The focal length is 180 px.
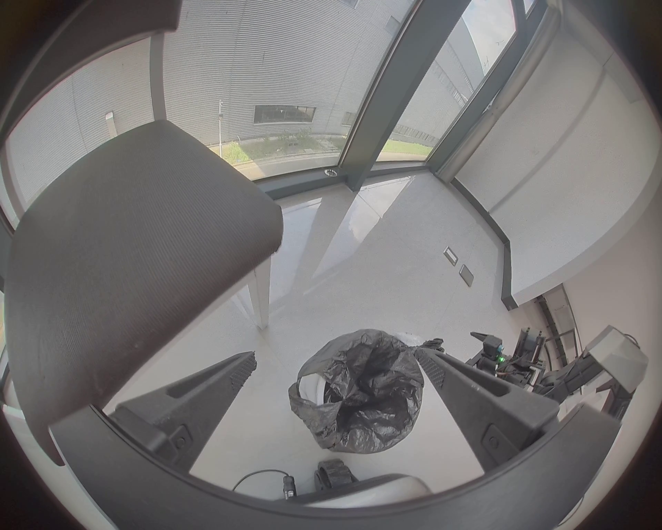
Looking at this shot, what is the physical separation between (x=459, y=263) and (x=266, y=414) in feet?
4.344

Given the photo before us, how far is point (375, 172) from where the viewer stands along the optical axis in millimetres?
1181

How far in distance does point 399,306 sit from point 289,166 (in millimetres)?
805

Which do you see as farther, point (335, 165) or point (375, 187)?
point (375, 187)

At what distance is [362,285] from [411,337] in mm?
271

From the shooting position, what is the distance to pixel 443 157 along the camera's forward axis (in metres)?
1.656

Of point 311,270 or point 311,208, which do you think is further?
point 311,208

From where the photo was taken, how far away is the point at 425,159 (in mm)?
1786

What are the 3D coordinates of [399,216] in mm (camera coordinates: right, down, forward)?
(426, -303, 1047)

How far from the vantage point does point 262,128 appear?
20.65 inches

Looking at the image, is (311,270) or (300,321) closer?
(300,321)

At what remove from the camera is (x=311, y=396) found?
0.257m

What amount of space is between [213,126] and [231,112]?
0.072 metres

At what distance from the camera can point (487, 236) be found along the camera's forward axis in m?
1.576

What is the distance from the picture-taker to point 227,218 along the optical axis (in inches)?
4.98

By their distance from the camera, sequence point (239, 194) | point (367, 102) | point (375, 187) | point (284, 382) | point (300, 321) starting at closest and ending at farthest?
point (239, 194) < point (284, 382) < point (300, 321) < point (367, 102) < point (375, 187)

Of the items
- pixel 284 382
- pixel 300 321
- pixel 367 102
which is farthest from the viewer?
pixel 367 102

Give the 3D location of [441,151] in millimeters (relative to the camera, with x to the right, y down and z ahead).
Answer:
(1266, -1316, 1632)

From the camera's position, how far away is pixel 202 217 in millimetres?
120

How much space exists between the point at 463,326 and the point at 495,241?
1632mm

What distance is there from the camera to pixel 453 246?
3.732 feet

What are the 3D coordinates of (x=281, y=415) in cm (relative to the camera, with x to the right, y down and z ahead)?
(-13.6, 41.3, 38.9)

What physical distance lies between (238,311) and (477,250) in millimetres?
1750
